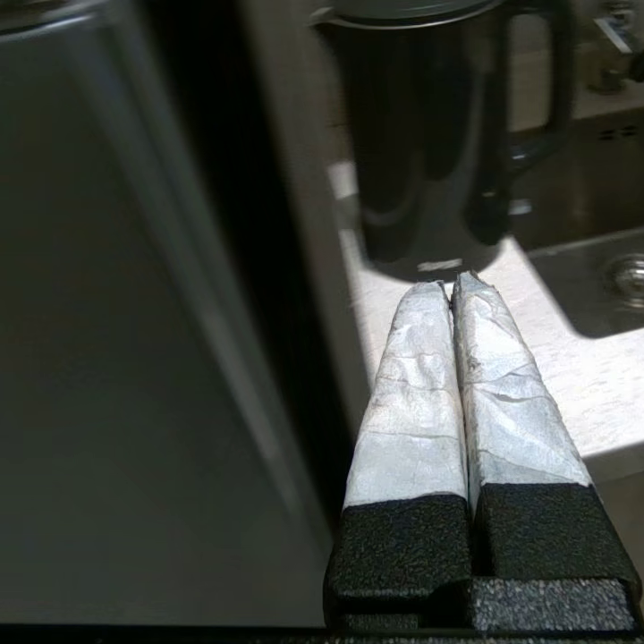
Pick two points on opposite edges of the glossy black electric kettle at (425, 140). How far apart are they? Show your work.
Real size ≈ 18.4 cm
Opposite edges: (351, 140), (562, 140)
Size in the image = 562 - 351 = 211 px
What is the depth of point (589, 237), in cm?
89.0
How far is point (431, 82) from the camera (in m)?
0.41
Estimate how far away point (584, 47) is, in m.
0.78
